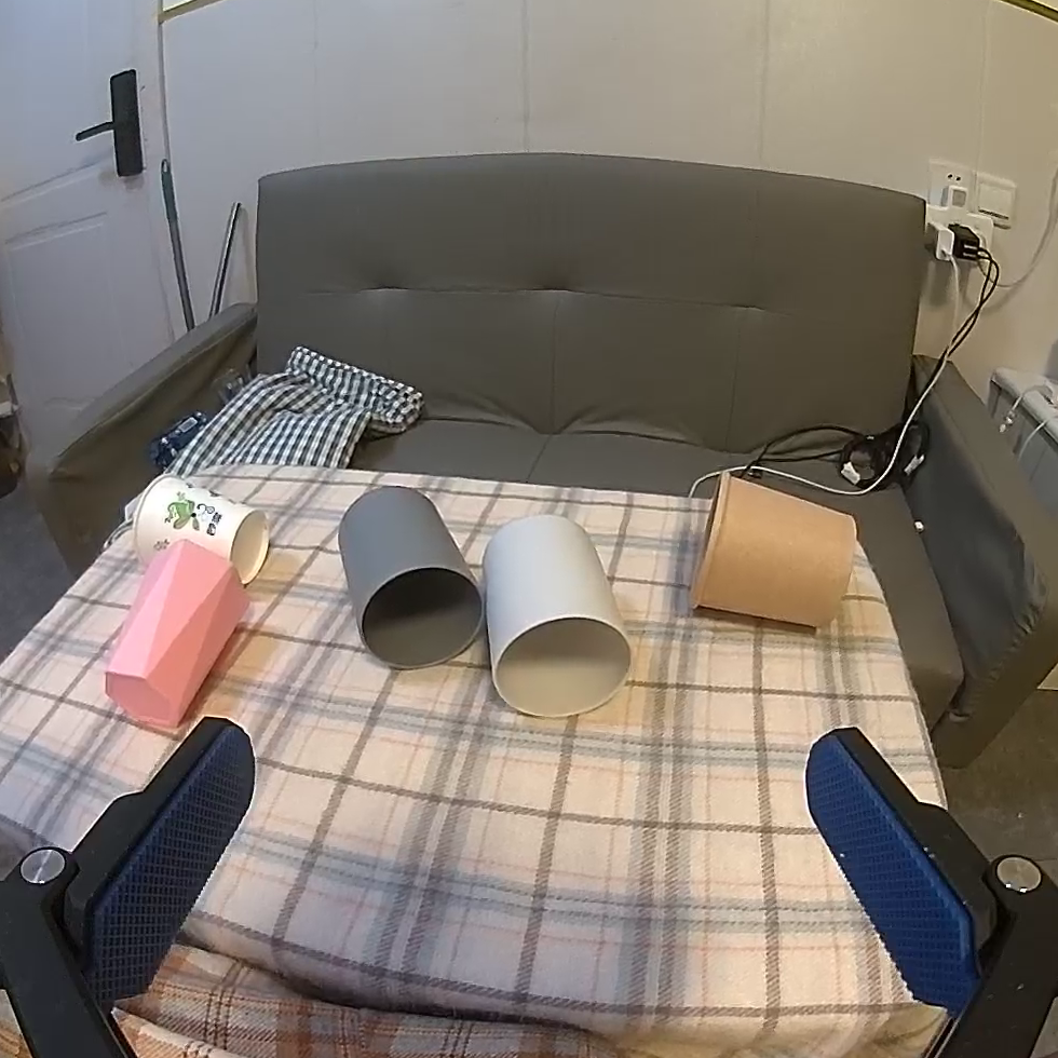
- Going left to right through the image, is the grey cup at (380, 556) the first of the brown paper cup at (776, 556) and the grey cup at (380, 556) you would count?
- Yes.
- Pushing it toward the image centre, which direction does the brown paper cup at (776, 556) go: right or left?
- Left.
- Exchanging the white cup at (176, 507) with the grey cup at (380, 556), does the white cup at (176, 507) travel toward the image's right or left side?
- Right.
